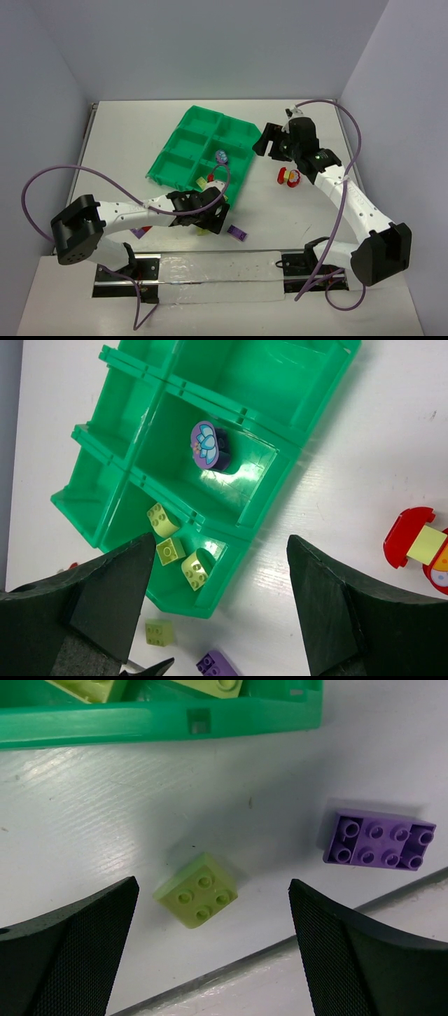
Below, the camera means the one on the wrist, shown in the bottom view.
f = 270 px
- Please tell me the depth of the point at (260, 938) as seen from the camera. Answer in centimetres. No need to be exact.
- 21 cm
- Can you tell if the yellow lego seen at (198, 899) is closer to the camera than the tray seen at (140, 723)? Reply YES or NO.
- NO
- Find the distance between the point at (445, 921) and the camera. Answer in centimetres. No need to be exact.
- 21 cm
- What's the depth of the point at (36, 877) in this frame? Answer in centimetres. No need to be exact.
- 18 cm
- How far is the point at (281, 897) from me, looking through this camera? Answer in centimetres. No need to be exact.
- 19 cm
